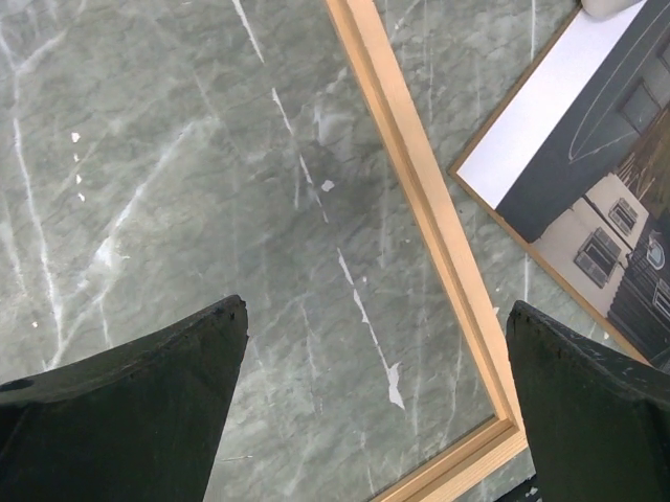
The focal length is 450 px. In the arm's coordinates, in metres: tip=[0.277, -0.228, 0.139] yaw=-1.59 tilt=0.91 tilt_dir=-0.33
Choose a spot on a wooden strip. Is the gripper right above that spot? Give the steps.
Wooden strip: pixel (357, 21)
Going straight down, the gripper lands at: (306, 275)
Error right in the image ≈ 0.021 m
Error up in the image ≈ 0.141 m
Image right, in the arm's axes = (cos(yaw), sin(yaw)) = (cos(-1.59), sin(-1.59)) = (-0.019, -1.000)
Image up, in the arm's axes = (-sin(yaw), cos(yaw)) = (1.000, -0.019)
Move = error right · image right + error up · image up = 0.021 · (-0.019, -1.000) + 0.141 · (1.000, -0.019) = (0.141, -0.024) m
New position = tip + move = (0.277, -0.228) + (0.141, -0.024) = (0.418, -0.252) m
Distance to move = √(0.141² + (-0.024)²) = 0.143 m
Lined up (within 0.02 m)? 0.143 ≥ 0.02, so no
